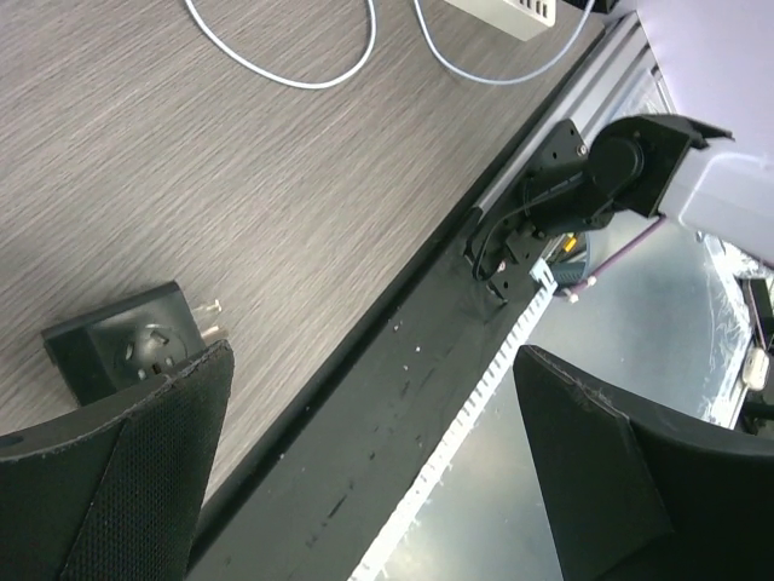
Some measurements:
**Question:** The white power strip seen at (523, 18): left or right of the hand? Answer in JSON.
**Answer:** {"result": "right"}

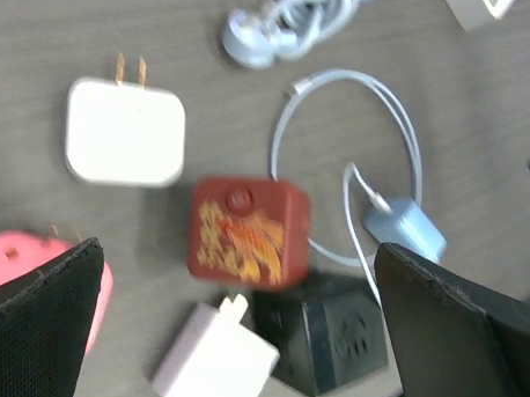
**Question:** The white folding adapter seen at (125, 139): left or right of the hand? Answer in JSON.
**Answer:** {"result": "left"}

